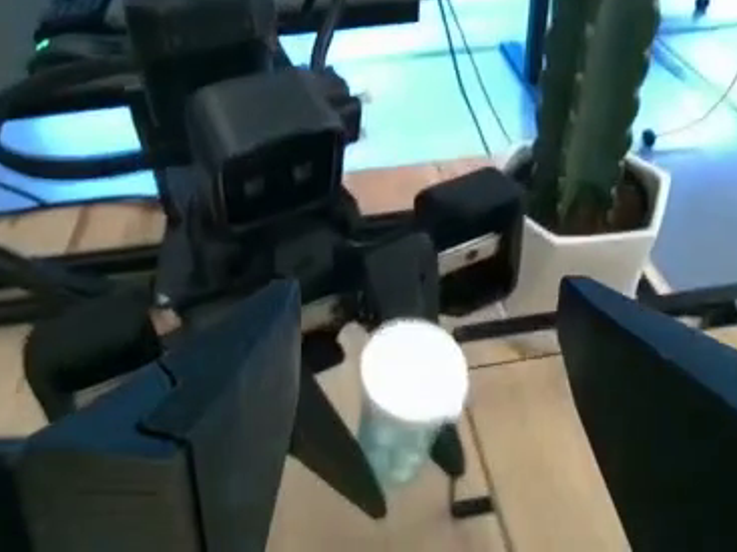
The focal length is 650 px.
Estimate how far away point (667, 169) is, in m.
2.22
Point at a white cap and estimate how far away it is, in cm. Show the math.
Location: (412, 354)
Endpoints: (362, 371), (468, 371)
Size in the image = 468 - 362 = 106 px
True size ≈ 2.6 cm
Distance from the camera = focal length * true size / size in the image = 650 * 2.6 / 106 = 15.9 cm
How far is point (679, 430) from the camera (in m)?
0.07
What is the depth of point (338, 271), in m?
0.23
